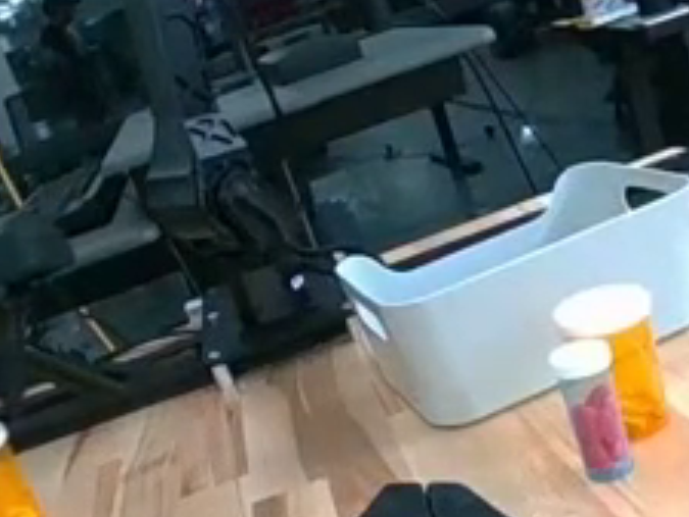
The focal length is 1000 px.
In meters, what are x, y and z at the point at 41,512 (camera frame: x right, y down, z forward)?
(-0.193, 0.162, 0.619)

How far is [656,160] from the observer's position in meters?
0.870

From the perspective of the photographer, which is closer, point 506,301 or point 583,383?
point 583,383

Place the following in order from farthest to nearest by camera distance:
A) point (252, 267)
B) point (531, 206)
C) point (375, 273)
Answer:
point (531, 206)
point (252, 267)
point (375, 273)

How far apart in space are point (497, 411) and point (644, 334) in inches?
4.33

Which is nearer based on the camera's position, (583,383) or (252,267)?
(583,383)

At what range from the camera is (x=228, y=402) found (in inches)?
27.34

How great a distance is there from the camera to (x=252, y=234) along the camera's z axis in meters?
0.739

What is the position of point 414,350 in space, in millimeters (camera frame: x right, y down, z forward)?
(38, 50, 529)

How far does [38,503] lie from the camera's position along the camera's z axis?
0.632 metres

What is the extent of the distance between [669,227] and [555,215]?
12.7 cm

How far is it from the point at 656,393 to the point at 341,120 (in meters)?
0.695

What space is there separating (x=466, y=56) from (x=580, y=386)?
2.463 feet

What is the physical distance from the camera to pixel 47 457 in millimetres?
707

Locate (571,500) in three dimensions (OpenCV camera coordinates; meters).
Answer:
(0.102, 0.109, 0.438)

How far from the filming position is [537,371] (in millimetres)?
541

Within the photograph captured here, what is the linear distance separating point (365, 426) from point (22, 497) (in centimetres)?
21.5

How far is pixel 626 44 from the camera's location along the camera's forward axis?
2.538 metres

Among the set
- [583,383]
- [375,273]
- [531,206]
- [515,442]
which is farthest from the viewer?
[531,206]

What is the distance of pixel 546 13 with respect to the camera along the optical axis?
11.139ft

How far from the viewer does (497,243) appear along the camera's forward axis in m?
0.661

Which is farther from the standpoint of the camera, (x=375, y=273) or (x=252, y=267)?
(x=252, y=267)

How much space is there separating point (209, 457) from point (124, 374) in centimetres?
16.9
